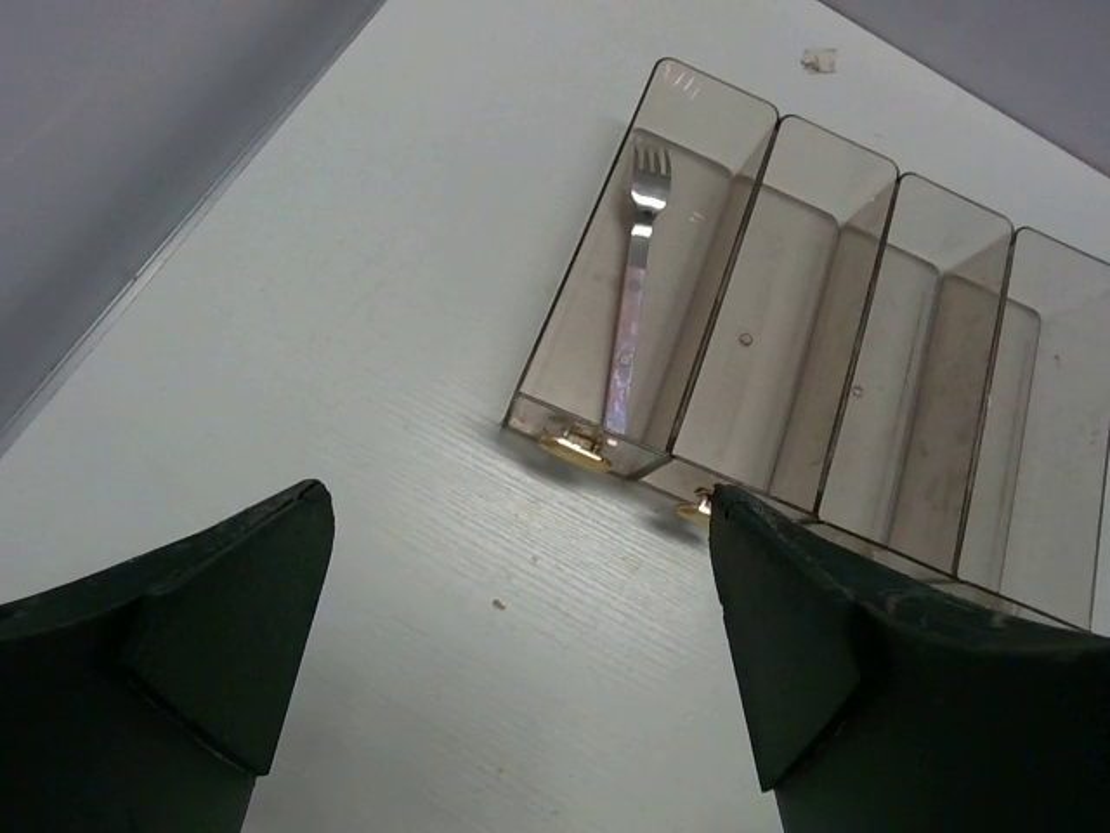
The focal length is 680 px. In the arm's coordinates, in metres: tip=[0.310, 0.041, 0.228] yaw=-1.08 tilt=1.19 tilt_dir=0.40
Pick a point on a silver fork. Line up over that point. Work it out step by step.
Silver fork: pixel (649, 157)
Going straight down, the gripper lands at: (447, 576)
Offset right in the picture ≈ 0.111 m
Offset up in the picture ≈ 0.252 m
Picture right, in the arm's axes = (cos(yaw), sin(yaw)) = (cos(-1.08), sin(-1.08)) = (0.471, -0.882)
Picture up, in the arm's axes = (-sin(yaw), cos(yaw)) = (0.882, 0.471)
Move = offset right · picture right + offset up · picture up = 0.111 · (0.471, -0.882) + 0.252 · (0.882, 0.471) = (0.275, 0.021) m
Target = tip + move = (0.310, 0.041) + (0.275, 0.021) = (0.585, 0.062) m
Length of the move = √(0.275² + 0.021²) = 0.276 m
Lined up already (within 0.02 m)? 0.276 ≥ 0.02, so no
